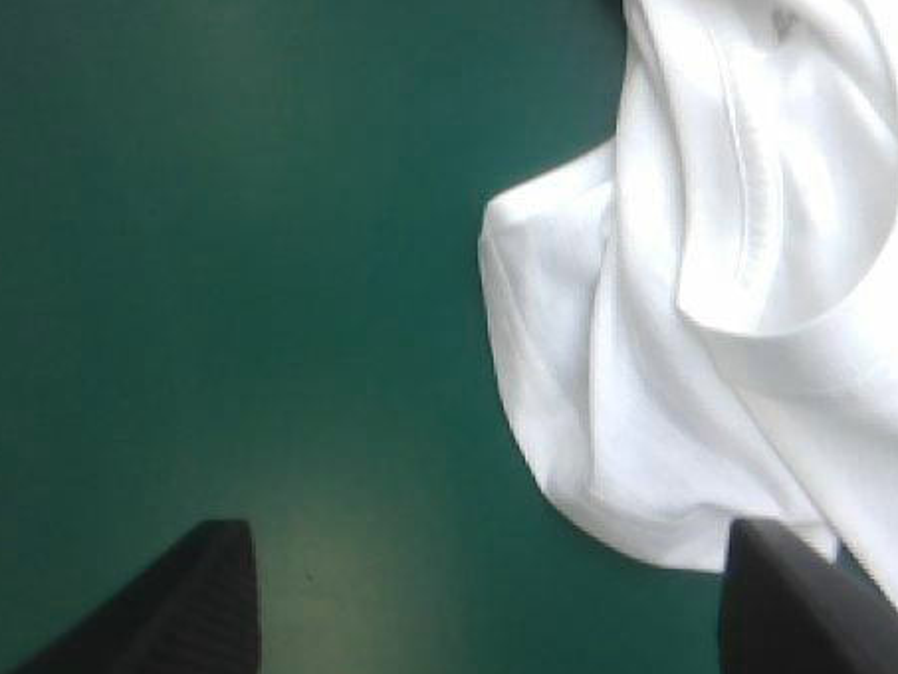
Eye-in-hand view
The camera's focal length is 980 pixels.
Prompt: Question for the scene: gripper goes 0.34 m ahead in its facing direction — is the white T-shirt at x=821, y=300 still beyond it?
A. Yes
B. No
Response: B. No

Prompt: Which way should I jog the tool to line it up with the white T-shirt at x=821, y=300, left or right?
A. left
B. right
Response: B. right

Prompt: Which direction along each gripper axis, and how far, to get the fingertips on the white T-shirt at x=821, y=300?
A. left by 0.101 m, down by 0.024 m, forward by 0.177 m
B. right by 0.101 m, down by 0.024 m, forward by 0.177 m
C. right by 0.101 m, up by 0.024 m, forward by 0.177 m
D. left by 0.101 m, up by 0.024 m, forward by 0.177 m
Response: B. right by 0.101 m, down by 0.024 m, forward by 0.177 m

